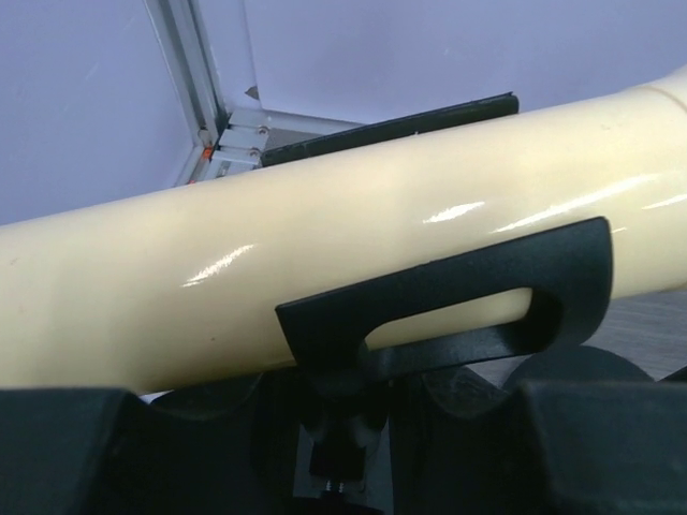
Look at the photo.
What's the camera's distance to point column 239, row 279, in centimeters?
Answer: 6.3
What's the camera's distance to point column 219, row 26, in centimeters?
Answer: 39.1
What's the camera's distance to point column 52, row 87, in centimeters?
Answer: 26.4
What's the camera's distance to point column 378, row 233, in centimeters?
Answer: 6.0
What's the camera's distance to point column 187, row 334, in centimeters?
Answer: 6.4
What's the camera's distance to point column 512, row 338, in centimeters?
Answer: 6.7
